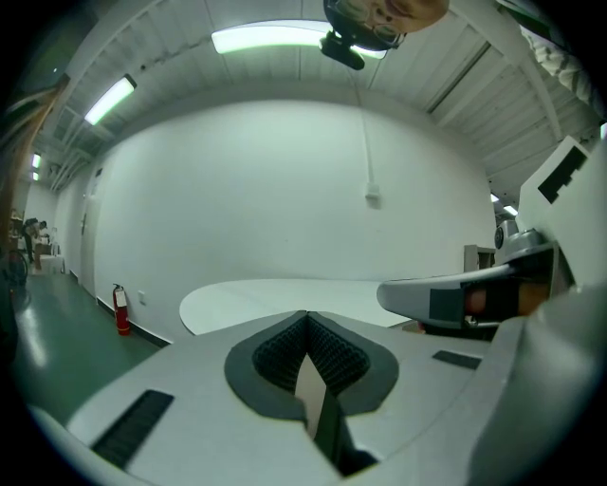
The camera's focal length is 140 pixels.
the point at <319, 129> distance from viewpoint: 89.5 cm
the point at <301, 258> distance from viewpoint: 81.8 cm
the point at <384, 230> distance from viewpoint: 85.9 cm
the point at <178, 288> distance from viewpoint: 76.1 cm
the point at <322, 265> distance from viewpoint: 82.1 cm
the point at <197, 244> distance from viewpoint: 79.1 cm
